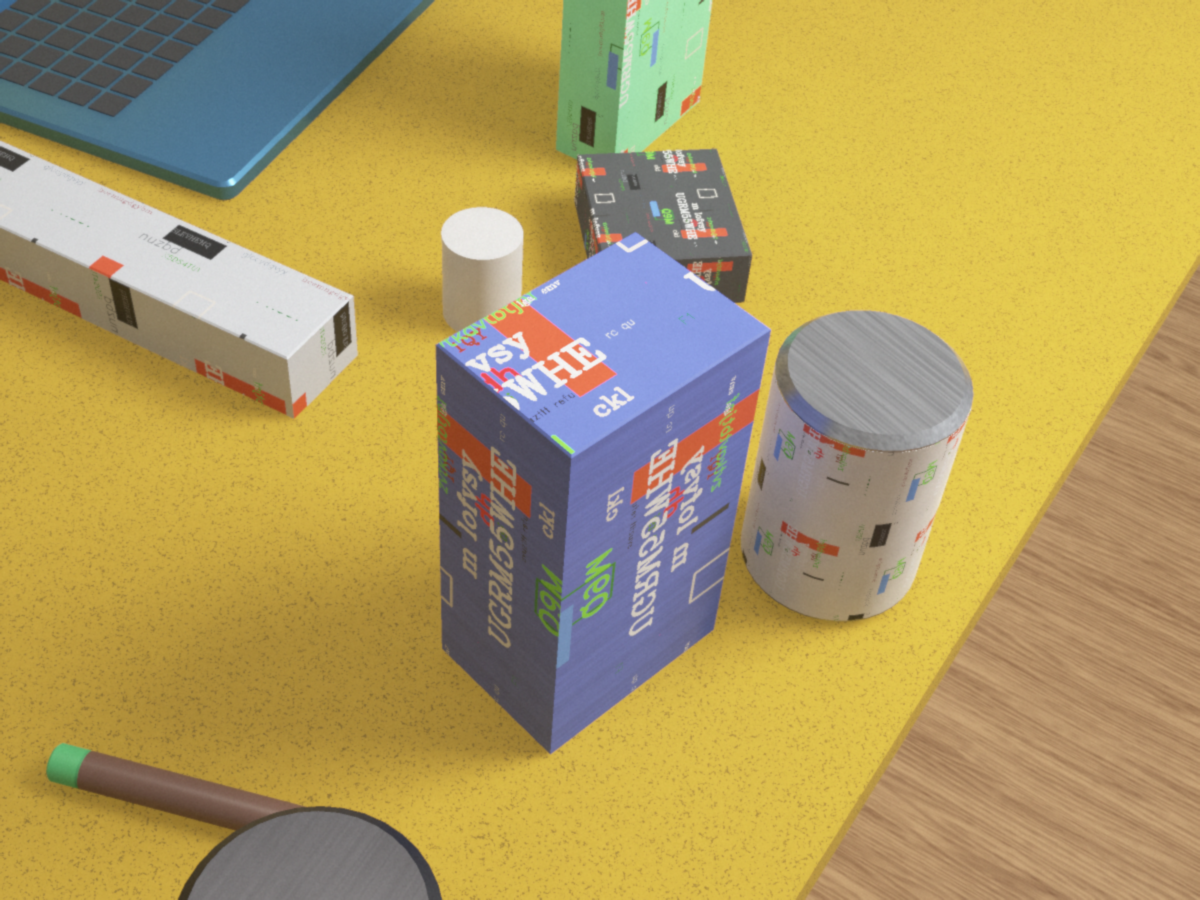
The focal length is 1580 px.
Tell me the distance between the camera and the marker located at x=159, y=788. Answer in a sentence. -> The marker located at x=159, y=788 sits about 0.556 m away.
Tell me the distance between the camera and the can located at x=852, y=462. Answer in a sentence. -> The can located at x=852, y=462 sits about 0.569 m away.
Tell me the distance between the camera and point x=886, y=435. Answer in a sentence. -> Point x=886, y=435 sits about 0.562 m away.
Tell me the distance between the camera and the box located at x=666, y=211. Answer in a sentence. -> The box located at x=666, y=211 sits about 0.765 m away.
Tell me the distance between the camera and the cylinder located at x=480, y=264. Answer in a sentence. -> The cylinder located at x=480, y=264 sits about 0.710 m away.
Tell me the distance between the camera and point x=709, y=587. Answer in a sentence. -> Point x=709, y=587 sits about 0.605 m away.
Checking: how far is point x=1037, y=165 from my camera right now? Tell me briefly. -> Looks like 0.863 m.
